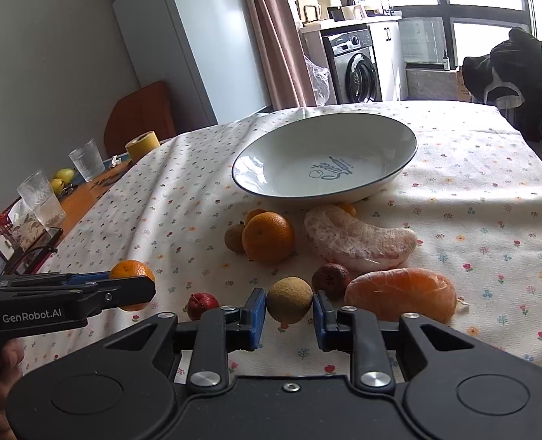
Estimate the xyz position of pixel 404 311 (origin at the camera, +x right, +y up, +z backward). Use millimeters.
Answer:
(81, -56, -157)

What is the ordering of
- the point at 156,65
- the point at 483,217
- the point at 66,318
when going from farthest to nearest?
the point at 156,65
the point at 483,217
the point at 66,318

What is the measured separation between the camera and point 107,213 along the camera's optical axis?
442 millimetres

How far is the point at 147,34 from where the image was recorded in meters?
1.01

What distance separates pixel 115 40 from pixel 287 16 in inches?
34.58

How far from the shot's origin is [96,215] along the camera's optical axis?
457mm

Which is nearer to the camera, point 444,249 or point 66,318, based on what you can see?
point 66,318

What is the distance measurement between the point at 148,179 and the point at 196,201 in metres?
0.20

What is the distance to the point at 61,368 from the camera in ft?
0.17

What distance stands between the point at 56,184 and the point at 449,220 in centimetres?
97.9

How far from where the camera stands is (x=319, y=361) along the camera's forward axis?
162 millimetres

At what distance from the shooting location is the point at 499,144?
0.932ft

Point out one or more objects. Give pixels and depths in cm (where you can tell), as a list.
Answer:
- pale peeled segment (357,238): 20.9 cm
- tan round fruit (290,300): 13.4 cm
- orange peeled segment (403,294): 16.1 cm
- small red fruit (202,306)
- white plate (401,156)
- dark brown fruit (330,277): 18.8 cm

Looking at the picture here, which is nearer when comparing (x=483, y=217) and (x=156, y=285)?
(x=483, y=217)

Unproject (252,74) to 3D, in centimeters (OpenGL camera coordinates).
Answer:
(-9.2, 65.1, -118.4)

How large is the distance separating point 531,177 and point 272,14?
1271mm

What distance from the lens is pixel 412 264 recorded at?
0.20 m

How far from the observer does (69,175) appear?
791mm
